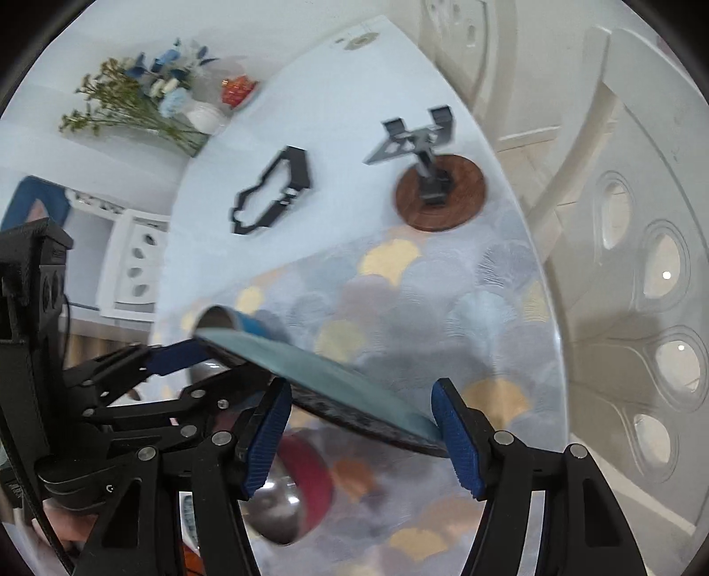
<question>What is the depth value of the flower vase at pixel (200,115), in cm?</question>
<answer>It's about 56.1 centimeters away.</answer>
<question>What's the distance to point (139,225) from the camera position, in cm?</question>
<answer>I'd say 68.3 centimeters.</answer>
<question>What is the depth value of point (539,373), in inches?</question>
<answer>The depth is 6.8 inches.</answer>
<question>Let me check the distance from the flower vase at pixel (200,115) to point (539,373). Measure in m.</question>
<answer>My estimate is 0.944 meters.</answer>
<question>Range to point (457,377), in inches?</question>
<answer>8.1 inches or so.</answer>
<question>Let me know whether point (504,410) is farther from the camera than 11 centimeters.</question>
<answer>yes</answer>
